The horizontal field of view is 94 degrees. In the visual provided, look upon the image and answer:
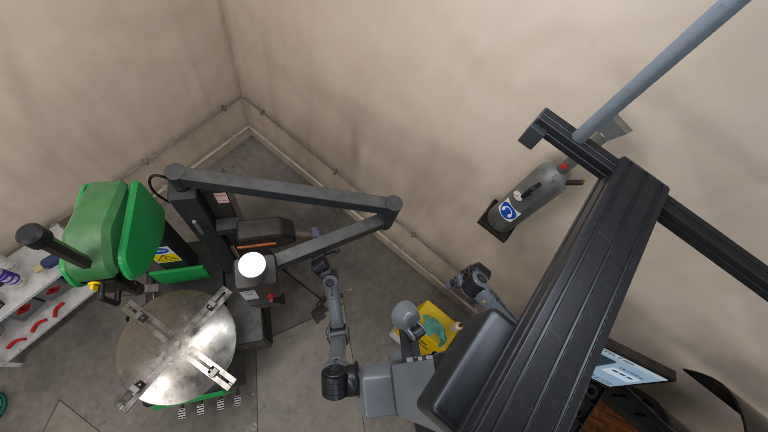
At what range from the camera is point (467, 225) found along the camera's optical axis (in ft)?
7.341

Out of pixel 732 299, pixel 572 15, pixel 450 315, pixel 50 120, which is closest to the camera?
pixel 572 15

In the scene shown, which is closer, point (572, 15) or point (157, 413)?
point (572, 15)

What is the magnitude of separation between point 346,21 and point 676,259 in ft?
5.792

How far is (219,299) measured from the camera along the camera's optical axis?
6.950 feet

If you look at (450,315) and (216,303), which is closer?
(216,303)

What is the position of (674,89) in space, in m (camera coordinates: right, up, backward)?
(0.862, 0.375, -1.069)

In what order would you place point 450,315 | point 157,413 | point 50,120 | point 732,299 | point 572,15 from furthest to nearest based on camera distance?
1. point 450,315
2. point 157,413
3. point 50,120
4. point 732,299
5. point 572,15

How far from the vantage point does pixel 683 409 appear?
2155 millimetres

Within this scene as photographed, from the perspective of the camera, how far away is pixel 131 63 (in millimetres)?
2026

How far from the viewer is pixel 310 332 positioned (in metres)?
2.847

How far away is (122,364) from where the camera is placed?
188.5cm

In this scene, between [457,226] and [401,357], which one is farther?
[457,226]

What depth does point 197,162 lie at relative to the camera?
3.041 metres

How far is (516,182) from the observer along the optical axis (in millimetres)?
1728

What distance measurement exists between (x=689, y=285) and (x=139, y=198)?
2286 mm

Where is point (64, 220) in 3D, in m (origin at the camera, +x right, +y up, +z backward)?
(-2.089, -0.029, -2.356)

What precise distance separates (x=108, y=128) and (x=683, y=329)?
3.297 meters

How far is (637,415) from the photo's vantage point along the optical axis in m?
2.075

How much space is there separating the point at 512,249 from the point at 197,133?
248.5cm

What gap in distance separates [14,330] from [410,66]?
2.991m

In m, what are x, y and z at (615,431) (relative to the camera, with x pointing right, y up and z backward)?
(1.521, -1.416, -2.368)

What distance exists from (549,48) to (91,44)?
2.116 m
